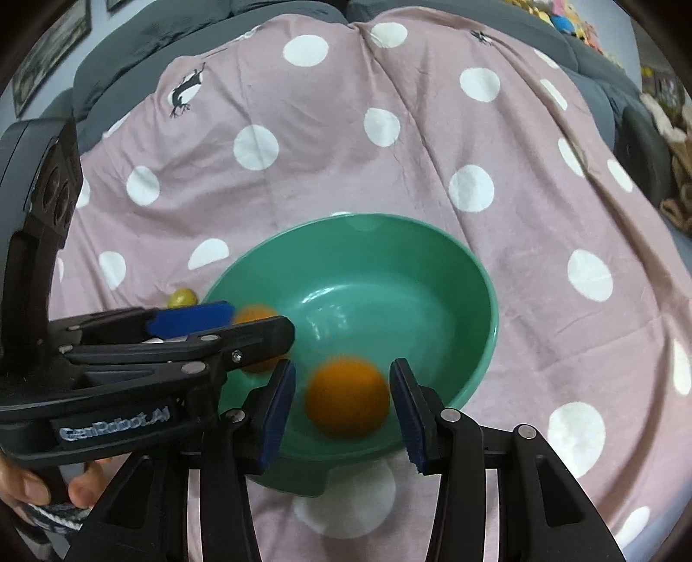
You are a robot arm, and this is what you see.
### what is distance of the surface at [217, 177] to the camera
1: 4.1 cm 2: 8.2 cm 3: 16.6 cm 4: 33.5 cm
4

### Tell me which of the surface at [406, 344] and the surface at [317, 460] sits nearer to the lens.
1: the surface at [317, 460] 2: the surface at [406, 344]
1

### Please tell me the depth of the surface at [459, 245] as seen from the camera.
1: 5.2 cm 2: 17.6 cm 3: 9.6 cm 4: 32.6 cm
2

### In the actual world, the surface at [217, 177] is how far from the surface at [434, 99]?
1: 65.0 cm 2: 34.8 cm
2

### Depth to the surface at [434, 99], please.
1: 81.3 cm 2: 30.5 cm 3: 49.8 cm 4: 18.7 cm
2

